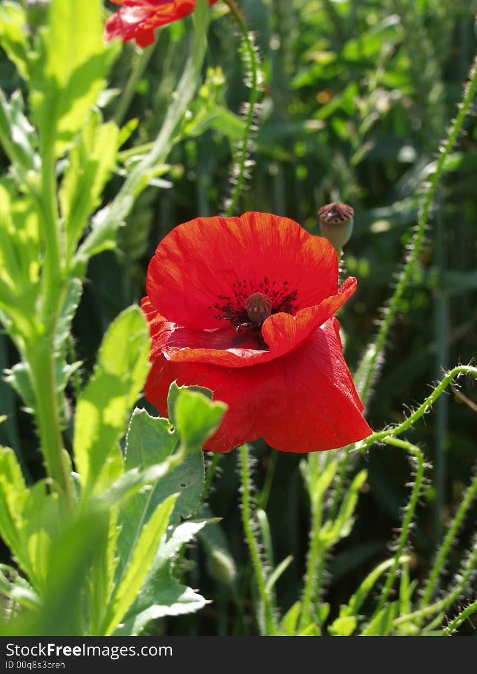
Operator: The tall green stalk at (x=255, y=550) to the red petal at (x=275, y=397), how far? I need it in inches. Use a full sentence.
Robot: In the real scene, the tall green stalk at (x=255, y=550) and the red petal at (x=275, y=397) are separated by 3 inches, point to point.
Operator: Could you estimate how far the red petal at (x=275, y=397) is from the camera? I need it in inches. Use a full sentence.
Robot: The red petal at (x=275, y=397) has a depth from the camera of 15 inches.
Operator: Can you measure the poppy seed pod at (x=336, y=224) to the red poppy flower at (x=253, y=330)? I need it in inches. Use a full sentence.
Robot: The distance separating the poppy seed pod at (x=336, y=224) and the red poppy flower at (x=253, y=330) is roughly 2 inches.
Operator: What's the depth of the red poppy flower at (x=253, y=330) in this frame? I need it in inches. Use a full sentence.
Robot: The camera sees the red poppy flower at (x=253, y=330) at a depth of 17 inches.
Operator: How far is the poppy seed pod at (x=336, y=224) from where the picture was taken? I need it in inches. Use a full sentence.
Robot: From where the picture was taken, the poppy seed pod at (x=336, y=224) is about 18 inches away.
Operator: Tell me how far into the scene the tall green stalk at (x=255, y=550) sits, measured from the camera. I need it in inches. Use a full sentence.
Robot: In camera coordinates, the tall green stalk at (x=255, y=550) has a depth of 18 inches.
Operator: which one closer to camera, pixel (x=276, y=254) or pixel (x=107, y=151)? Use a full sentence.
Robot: Comparing pixel (x=276, y=254) and pixel (x=107, y=151), the smaller distance from the camera belongs to pixel (x=107, y=151).
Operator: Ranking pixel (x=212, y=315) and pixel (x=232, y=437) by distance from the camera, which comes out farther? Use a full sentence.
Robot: In terms of distance to the camera, between pixel (x=212, y=315) and pixel (x=232, y=437) the larger belongs to pixel (x=212, y=315).
